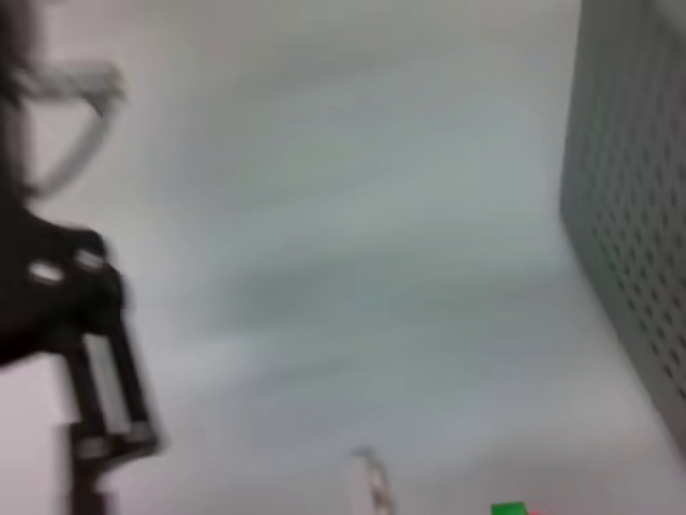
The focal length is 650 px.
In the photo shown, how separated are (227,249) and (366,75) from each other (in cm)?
15.6

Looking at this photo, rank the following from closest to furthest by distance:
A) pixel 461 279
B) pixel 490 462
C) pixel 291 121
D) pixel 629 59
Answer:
pixel 629 59, pixel 490 462, pixel 461 279, pixel 291 121

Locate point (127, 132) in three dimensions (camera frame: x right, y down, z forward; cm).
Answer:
(-14.5, -8.4, 42.7)

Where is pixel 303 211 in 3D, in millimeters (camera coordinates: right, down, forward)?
(-26, -28, 366)

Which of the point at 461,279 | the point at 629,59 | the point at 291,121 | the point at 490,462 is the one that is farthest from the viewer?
the point at 291,121

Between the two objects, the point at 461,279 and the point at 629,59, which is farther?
the point at 461,279

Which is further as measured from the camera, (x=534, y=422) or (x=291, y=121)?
(x=291, y=121)

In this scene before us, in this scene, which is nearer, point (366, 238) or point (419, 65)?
point (366, 238)

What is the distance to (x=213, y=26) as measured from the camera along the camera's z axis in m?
0.49

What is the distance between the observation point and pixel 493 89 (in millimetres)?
404

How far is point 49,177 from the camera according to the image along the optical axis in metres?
0.41

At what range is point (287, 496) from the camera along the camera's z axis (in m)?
0.28

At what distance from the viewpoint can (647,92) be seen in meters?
0.21

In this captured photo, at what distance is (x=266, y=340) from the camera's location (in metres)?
0.32

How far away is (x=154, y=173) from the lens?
15.79 inches

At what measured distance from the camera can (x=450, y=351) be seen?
0.30 metres

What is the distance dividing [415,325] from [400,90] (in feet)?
0.57

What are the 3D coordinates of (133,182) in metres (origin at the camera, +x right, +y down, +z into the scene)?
(-0.132, -0.048, 0.399)

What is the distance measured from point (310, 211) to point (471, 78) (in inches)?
5.52

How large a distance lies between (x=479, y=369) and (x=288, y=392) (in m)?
0.09

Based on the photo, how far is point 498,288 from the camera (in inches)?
12.57

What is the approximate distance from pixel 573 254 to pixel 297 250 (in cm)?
14.2

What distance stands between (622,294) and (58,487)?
0.26 meters
